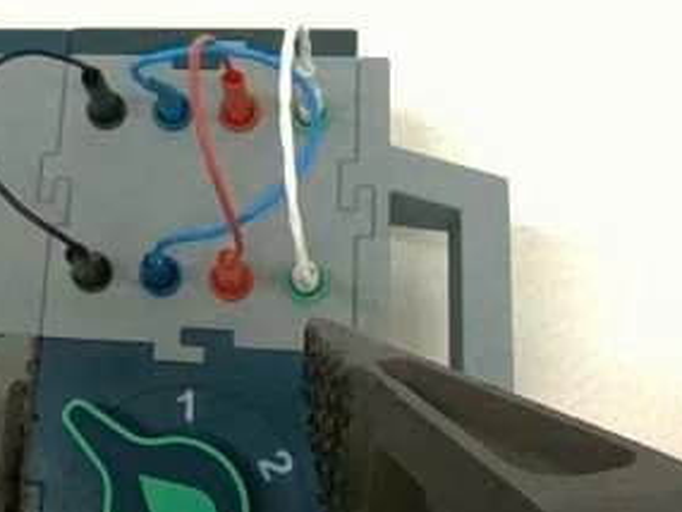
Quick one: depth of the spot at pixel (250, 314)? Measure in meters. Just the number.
0.326
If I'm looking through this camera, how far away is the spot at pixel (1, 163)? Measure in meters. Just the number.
0.334
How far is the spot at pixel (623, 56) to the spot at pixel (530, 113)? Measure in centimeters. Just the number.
4.5
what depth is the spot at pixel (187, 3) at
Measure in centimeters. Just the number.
44.0
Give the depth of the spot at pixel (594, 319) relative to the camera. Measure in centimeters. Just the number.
41.8
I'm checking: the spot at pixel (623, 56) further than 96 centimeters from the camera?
no
